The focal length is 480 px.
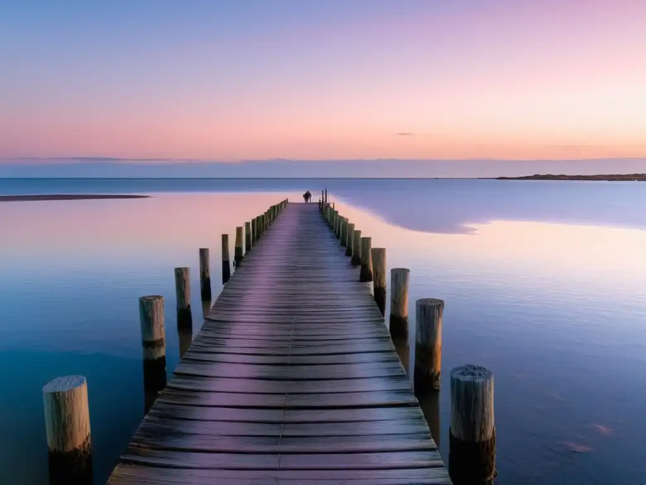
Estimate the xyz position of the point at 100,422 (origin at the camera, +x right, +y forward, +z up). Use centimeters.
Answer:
(-335, 723, -270)

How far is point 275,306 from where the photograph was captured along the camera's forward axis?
891 cm

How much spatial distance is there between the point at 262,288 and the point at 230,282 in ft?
3.44

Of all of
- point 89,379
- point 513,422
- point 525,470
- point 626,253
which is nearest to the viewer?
point 525,470

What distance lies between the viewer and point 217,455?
425 cm

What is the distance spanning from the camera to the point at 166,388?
5.50 meters

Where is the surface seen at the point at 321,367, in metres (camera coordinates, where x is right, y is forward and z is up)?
(-0.02, 6.16, -1.60)

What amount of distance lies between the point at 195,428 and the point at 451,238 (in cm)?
2530

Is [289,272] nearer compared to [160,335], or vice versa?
[160,335]

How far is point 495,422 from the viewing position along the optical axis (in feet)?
24.0

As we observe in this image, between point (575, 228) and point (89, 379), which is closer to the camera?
point (89, 379)

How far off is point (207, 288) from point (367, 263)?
178 inches

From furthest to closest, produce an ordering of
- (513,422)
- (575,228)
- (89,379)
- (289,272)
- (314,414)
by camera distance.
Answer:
1. (575,228)
2. (289,272)
3. (89,379)
4. (513,422)
5. (314,414)

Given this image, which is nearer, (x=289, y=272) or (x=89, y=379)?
(x=89, y=379)

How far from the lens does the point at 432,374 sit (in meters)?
6.75

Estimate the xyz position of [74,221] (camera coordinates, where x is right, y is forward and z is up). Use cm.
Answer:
(-1848, 3572, 157)

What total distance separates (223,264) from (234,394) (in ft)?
32.6

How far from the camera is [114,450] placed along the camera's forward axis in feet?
21.4

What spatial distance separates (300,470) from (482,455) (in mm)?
1636

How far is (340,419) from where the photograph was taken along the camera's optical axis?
4859mm

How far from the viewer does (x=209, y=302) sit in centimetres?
1309

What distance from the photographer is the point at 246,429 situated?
4.64m

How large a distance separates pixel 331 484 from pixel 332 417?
1.03m
